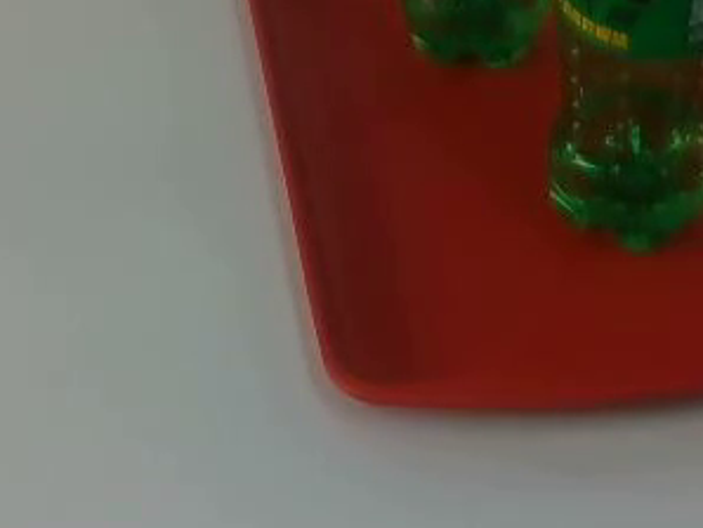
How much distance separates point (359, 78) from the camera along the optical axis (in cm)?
57.6

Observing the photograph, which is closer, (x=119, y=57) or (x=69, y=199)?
(x=69, y=199)

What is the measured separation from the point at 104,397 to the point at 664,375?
18.5 centimetres

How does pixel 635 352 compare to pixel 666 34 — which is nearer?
pixel 666 34

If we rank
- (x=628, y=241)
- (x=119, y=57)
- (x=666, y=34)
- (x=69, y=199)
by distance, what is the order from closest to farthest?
(x=666, y=34), (x=628, y=241), (x=69, y=199), (x=119, y=57)

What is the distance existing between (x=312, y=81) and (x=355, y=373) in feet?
0.489

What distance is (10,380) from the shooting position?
491 millimetres

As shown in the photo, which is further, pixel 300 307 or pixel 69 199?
pixel 69 199

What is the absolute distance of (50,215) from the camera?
53.9 centimetres

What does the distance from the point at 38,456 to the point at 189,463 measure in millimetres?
49

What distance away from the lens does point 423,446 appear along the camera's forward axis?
18.32 inches

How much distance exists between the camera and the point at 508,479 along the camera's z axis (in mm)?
455

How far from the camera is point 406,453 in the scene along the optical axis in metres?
0.464

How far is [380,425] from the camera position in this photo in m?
0.471

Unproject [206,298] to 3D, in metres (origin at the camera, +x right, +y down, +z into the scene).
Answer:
(-0.051, 0.012, 0.510)

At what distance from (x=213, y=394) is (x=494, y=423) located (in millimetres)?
94

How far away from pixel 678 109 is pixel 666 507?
0.128 meters

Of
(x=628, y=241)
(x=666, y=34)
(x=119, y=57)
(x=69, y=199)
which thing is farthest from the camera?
(x=119, y=57)

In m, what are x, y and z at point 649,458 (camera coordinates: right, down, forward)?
(0.095, 0.062, 0.457)

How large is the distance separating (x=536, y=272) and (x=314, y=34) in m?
0.154

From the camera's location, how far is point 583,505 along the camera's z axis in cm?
44.8

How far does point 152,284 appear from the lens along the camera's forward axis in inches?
20.28

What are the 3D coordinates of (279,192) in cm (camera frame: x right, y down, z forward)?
(-2.7, -2.7, 54.0)
